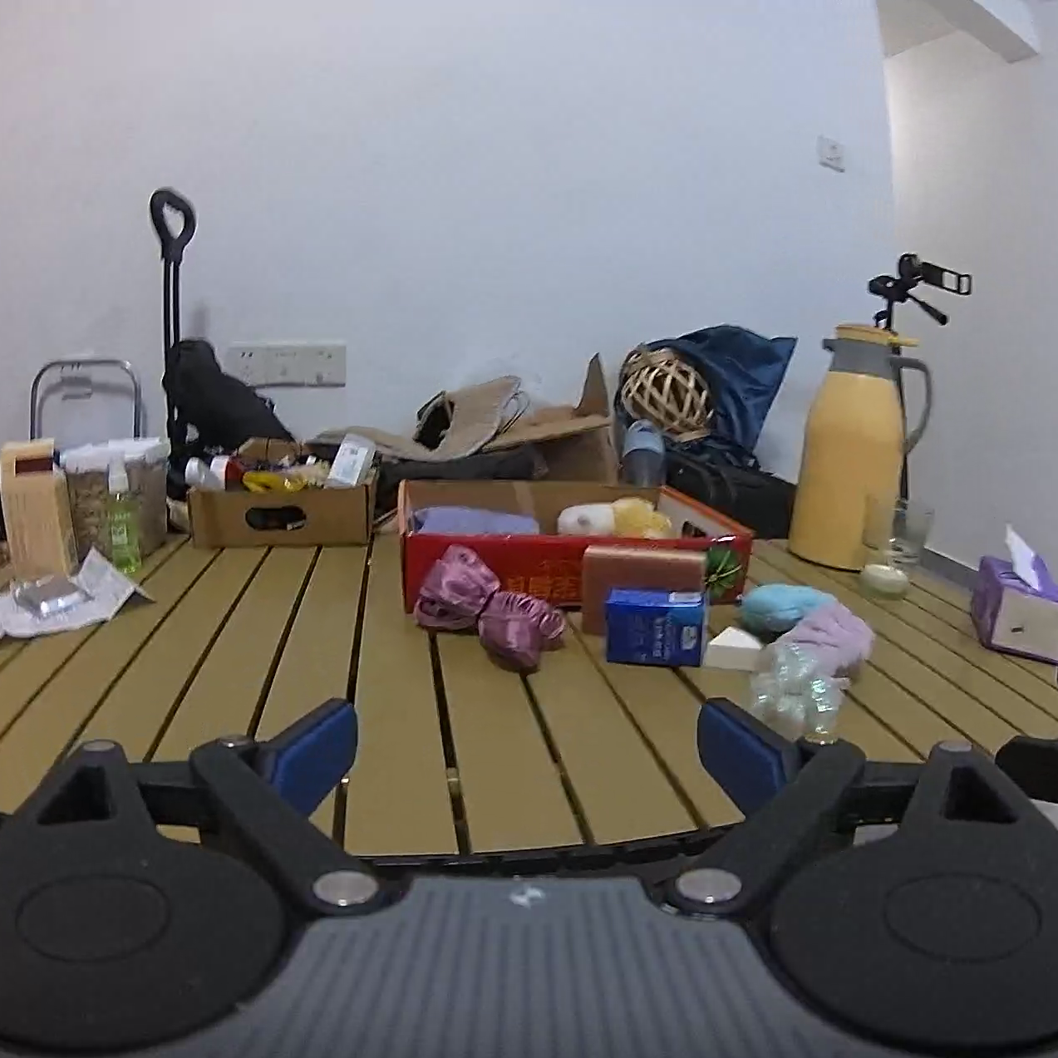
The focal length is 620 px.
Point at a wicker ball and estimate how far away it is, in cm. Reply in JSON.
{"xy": [664, 391], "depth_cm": 118.7}
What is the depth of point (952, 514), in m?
1.871
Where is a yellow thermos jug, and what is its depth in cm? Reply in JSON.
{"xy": [858, 440], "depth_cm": 67.4}
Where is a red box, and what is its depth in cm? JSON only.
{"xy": [543, 568], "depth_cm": 53.2}
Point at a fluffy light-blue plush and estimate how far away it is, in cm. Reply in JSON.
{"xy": [770, 609], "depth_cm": 48.6}
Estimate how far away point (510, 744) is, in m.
0.354
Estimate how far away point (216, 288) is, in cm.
108.7
